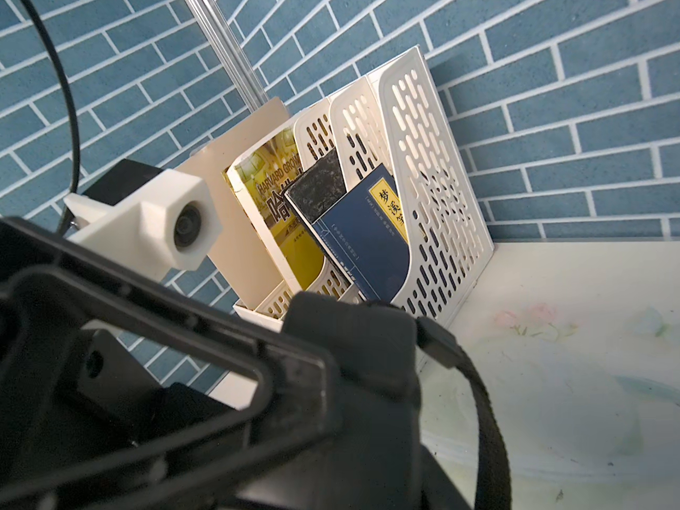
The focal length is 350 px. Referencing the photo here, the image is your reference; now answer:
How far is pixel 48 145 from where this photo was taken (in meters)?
0.511

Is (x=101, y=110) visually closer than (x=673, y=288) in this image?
No

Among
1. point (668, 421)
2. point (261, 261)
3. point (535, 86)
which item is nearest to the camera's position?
point (668, 421)

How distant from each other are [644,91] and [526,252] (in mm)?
195

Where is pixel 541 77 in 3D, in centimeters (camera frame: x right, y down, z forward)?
(21.4, -17.9, 40.7)

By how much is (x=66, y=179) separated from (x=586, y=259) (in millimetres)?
730

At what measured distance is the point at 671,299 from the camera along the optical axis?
35.2cm

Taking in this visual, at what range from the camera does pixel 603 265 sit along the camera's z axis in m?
0.416

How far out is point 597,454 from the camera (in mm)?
283

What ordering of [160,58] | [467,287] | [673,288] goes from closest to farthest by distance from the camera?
[673,288]
[467,287]
[160,58]

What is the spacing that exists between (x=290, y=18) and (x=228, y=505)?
641 mm

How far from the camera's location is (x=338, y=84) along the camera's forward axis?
0.580 meters

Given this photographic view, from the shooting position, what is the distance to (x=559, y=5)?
14.25 inches

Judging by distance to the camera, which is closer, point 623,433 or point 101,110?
point 623,433

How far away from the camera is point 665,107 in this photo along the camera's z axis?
0.363 metres

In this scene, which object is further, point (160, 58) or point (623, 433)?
point (160, 58)

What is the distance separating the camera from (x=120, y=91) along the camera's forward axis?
1.901 feet

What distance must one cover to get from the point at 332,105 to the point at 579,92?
10.15 inches

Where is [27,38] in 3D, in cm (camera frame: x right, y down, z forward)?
(-47.1, -30.4, 49.4)

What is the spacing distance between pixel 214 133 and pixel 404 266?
475 mm

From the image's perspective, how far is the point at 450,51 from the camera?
17.57 inches

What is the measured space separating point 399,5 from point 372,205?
0.765ft

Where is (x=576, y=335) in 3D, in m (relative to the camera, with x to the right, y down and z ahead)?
(0.226, 0.073, 0.367)
